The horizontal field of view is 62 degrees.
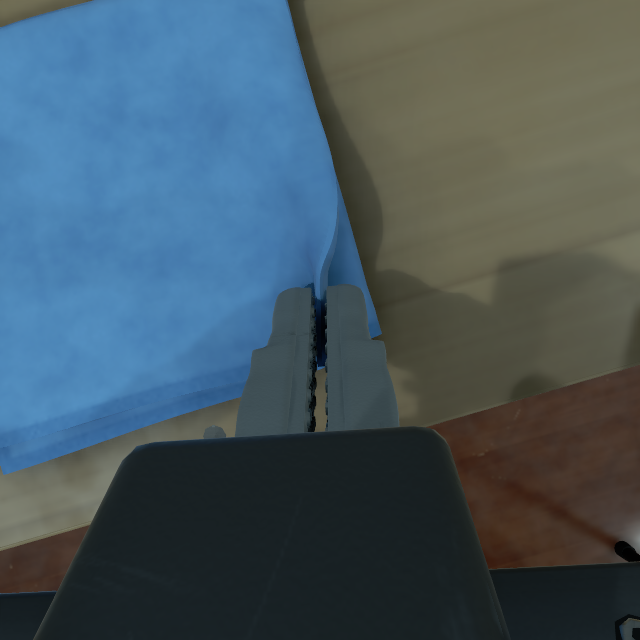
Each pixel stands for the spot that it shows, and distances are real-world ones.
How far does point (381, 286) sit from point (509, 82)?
8.9 centimetres

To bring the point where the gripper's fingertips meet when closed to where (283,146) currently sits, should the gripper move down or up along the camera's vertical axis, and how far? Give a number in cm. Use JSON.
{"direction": "up", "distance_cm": 5.4}

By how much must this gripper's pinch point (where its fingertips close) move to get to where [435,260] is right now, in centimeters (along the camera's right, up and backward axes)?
(4.2, 1.9, -2.5)

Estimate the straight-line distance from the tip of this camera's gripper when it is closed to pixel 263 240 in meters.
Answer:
0.035

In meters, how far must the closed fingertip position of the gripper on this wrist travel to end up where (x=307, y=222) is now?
0.028

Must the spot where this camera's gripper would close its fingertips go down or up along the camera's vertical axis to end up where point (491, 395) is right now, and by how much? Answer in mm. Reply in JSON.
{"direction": "down", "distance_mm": 30}

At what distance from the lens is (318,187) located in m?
0.169

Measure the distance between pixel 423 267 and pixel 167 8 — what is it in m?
0.128

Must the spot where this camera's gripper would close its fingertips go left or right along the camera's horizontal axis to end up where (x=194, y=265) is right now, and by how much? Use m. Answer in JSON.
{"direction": "left", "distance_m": 0.045}

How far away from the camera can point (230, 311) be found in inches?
7.15

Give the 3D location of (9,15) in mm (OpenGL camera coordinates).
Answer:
(-120, 117, -204)

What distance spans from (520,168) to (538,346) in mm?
65

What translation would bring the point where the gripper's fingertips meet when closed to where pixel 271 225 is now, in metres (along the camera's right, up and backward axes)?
(-0.017, 0.029, -0.014)

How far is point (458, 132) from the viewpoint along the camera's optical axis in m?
0.196

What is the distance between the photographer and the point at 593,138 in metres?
0.194

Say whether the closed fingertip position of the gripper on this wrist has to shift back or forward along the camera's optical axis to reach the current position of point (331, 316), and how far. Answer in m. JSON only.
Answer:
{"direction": "back", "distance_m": 0.024}

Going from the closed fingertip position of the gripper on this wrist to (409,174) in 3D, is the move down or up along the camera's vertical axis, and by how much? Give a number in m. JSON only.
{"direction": "up", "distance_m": 0.051}

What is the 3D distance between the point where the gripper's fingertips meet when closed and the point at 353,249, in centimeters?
3.1

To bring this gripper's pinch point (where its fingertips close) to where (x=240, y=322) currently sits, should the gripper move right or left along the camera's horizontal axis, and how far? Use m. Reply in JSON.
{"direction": "left", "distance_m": 0.028}

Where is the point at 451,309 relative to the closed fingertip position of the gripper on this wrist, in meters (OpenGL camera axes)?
(0.048, 0.001, -0.025)
